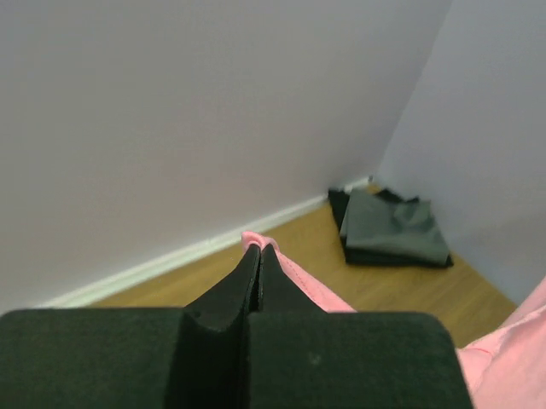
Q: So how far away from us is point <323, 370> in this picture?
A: 1.2 inches
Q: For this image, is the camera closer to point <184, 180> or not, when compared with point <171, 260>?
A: Yes
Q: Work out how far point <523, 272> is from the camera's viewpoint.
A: 30.2 inches
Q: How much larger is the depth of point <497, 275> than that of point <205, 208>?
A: 4.5 inches
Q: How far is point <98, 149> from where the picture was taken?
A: 18.9 inches
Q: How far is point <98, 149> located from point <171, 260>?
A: 12.2 inches
